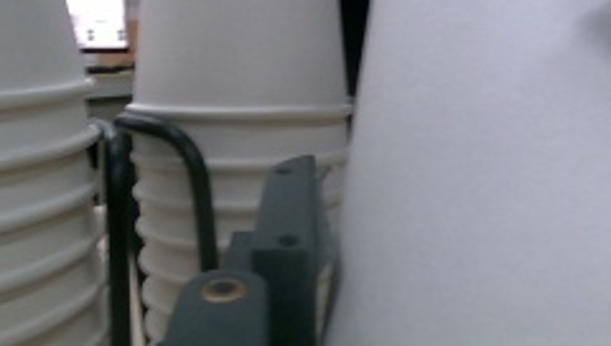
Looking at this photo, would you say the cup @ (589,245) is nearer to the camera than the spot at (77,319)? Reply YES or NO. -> YES
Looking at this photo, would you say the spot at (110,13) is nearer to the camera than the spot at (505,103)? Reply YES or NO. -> NO
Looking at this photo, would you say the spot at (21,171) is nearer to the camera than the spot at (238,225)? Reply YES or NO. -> YES
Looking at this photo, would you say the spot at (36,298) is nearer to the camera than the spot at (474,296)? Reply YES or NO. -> NO
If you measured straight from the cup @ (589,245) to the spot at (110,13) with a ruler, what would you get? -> Approximately 201.3 cm.
